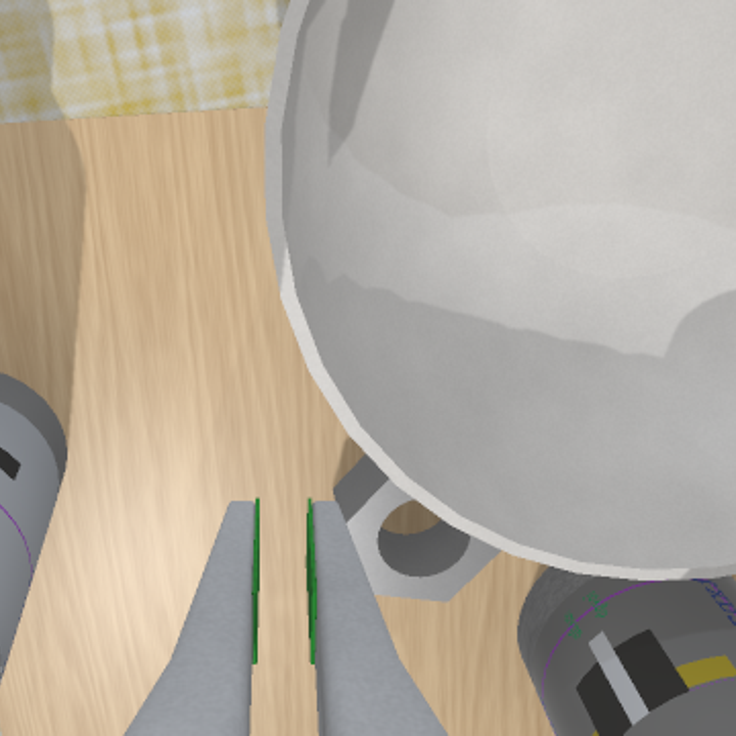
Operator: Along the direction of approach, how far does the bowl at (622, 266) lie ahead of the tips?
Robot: 9.9 centimeters.
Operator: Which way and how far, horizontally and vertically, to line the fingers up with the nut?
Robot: Right by 3.4 centimeters / down by 7.0 centimeters.
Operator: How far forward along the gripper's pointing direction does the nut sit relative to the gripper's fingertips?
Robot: 8.7 centimeters.
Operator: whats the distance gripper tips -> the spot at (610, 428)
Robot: 11.7 centimeters.
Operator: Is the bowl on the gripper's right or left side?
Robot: Right.
